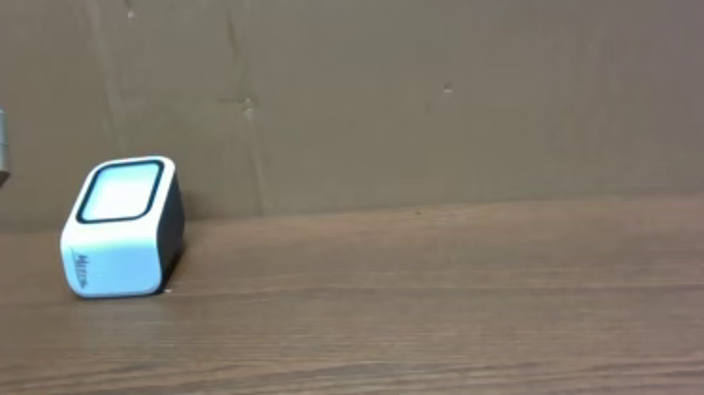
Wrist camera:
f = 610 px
Based on this photo, what's the distance between the surface at (x=29, y=331) and the surface at (x=452, y=326)?
13.3 in

Tell me how far into the scene the surface at (x=302, y=123) sits, measured from the camera.
23.9 in

Tell me if the surface at (x=98, y=269) is nearer to the camera than 40 in. Yes or no?
yes

Camera-to-surface at (x=200, y=252) range?
22.8 in

